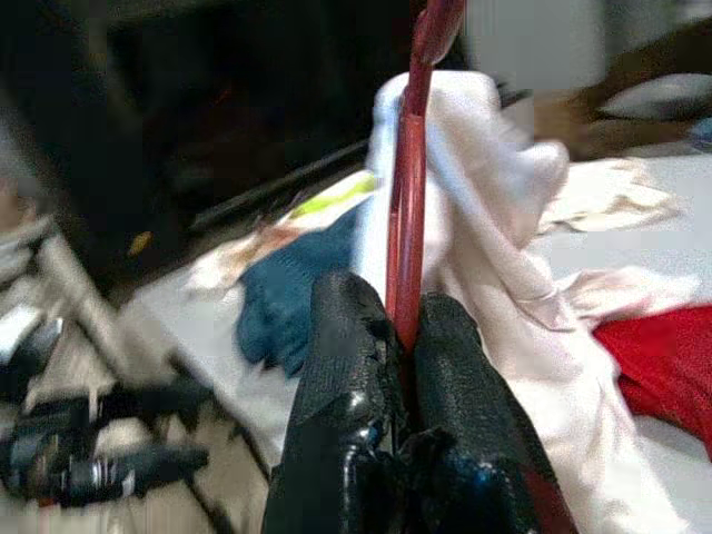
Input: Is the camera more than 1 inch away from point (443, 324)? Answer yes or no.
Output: Yes.
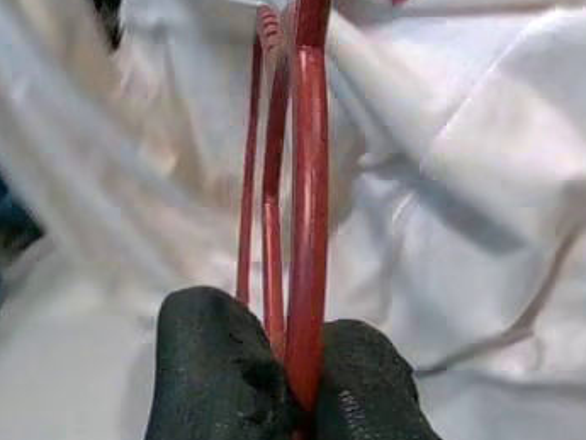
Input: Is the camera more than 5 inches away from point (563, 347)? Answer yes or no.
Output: Yes.
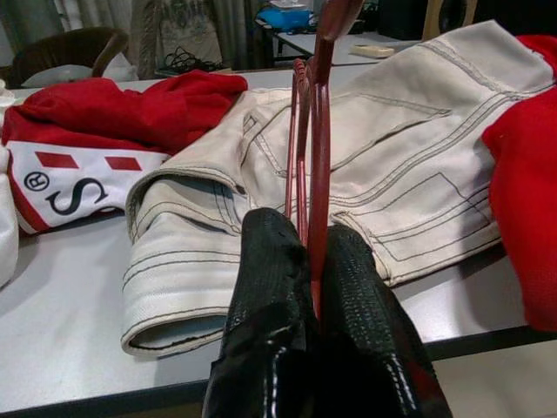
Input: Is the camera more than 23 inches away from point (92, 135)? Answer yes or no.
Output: No.
